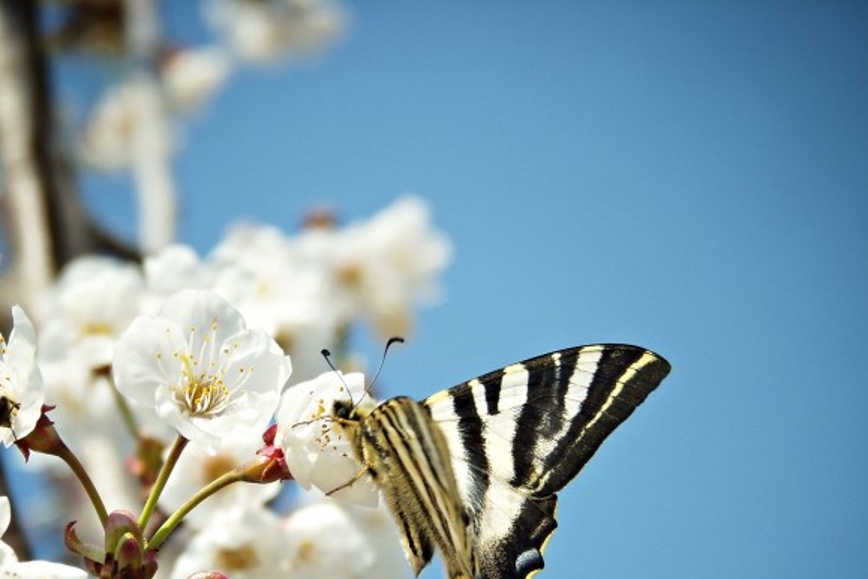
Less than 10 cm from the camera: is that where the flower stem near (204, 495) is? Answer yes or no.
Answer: no
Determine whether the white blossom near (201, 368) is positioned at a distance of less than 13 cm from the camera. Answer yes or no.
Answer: no
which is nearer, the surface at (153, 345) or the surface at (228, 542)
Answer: surface at (153, 345)
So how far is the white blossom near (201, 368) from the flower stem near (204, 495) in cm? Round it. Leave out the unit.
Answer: 2
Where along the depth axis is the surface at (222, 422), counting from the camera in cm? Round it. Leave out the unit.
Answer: 21
